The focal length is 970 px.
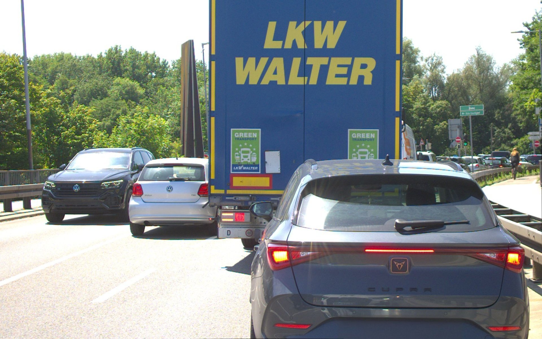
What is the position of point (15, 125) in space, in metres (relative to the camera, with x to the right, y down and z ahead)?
(-8.94, -1.43, 34.06)

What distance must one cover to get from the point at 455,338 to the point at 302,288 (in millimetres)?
870

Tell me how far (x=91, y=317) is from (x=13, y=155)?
90.1 ft

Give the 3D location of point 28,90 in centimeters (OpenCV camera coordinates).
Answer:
(-898, -280, 3602)

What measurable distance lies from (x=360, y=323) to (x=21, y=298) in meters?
5.76

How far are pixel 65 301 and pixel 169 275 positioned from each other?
91.5 inches

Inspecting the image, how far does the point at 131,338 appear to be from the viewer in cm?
800

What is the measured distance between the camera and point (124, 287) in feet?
36.0

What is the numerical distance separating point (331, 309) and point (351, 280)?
21 centimetres

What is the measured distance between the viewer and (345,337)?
17.4 ft

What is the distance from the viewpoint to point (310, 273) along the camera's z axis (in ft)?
17.9

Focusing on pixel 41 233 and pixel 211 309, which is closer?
pixel 211 309

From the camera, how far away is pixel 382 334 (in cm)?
526

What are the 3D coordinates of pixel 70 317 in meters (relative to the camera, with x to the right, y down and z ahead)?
(-1.83, 1.39, 8.91)

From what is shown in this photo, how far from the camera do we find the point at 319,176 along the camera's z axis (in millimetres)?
5898

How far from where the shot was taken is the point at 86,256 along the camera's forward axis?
1426cm

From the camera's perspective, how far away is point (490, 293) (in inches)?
208

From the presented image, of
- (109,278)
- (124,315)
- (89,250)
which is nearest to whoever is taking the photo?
(124,315)

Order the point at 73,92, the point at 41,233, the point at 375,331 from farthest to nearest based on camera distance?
the point at 73,92 → the point at 41,233 → the point at 375,331

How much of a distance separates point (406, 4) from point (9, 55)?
2786cm

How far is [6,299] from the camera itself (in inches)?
395

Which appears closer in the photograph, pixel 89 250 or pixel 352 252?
pixel 352 252
